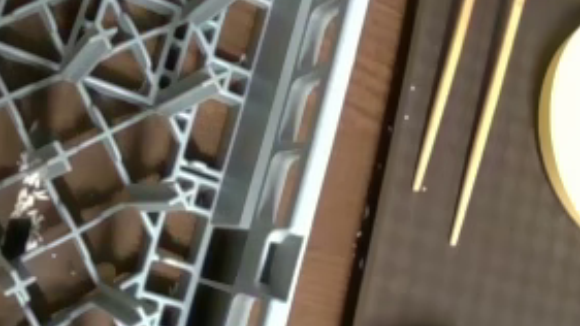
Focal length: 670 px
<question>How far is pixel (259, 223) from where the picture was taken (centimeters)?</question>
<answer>32.4 centimeters</answer>
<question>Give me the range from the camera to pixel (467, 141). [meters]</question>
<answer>0.469 meters</answer>
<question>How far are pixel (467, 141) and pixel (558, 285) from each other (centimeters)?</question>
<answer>12.1 centimeters</answer>
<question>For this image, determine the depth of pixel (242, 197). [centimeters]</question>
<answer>34.6 centimeters</answer>
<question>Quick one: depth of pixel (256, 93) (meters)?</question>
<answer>0.372 meters</answer>
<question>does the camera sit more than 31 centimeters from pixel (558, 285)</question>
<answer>yes</answer>
